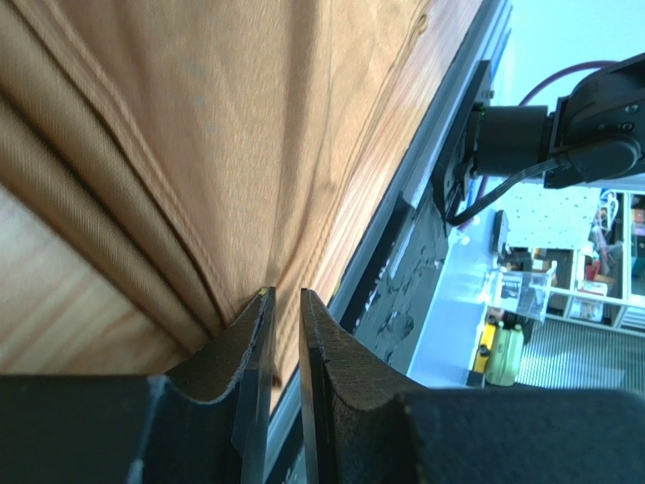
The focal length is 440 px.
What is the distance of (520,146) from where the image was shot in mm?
377

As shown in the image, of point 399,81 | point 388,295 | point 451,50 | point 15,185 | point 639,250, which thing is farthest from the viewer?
point 639,250

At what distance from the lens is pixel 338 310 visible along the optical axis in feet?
0.734

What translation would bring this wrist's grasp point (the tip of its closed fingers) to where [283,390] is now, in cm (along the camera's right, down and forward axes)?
(-0.4, 4.1, 3.0)

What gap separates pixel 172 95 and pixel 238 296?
6.4cm

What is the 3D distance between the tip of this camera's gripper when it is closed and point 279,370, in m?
0.036

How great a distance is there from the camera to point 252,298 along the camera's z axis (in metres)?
0.145

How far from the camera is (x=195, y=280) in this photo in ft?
0.388

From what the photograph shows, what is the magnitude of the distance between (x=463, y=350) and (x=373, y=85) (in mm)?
536

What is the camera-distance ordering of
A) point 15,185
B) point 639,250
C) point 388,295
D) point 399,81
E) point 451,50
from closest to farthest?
point 15,185 < point 399,81 < point 388,295 < point 451,50 < point 639,250

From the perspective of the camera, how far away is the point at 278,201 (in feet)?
0.504

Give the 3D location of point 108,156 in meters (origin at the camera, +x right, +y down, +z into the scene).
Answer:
(-0.045, -0.018, 0.089)

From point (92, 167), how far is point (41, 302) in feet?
0.095

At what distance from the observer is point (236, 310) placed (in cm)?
13.7

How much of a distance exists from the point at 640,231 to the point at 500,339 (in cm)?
143.1

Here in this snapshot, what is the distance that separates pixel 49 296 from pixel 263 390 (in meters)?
0.048

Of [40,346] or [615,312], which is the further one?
[615,312]

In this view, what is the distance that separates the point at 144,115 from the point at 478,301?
2.340ft

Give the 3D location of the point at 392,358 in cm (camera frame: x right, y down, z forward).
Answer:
(4.6, 7.8, 29.6)

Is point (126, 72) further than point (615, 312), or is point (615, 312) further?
point (615, 312)

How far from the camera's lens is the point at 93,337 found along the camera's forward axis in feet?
0.303

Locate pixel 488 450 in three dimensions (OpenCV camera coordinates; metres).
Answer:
(0.011, 0.014, 0.031)

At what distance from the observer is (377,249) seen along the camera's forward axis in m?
0.267

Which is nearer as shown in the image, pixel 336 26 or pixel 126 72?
pixel 126 72

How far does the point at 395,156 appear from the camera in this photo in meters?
0.262

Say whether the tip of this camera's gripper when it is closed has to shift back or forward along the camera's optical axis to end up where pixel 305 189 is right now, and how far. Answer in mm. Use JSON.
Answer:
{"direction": "forward", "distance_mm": 21}

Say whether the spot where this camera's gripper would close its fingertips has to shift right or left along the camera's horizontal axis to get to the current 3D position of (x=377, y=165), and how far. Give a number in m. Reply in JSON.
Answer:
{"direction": "right", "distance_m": 0.041}
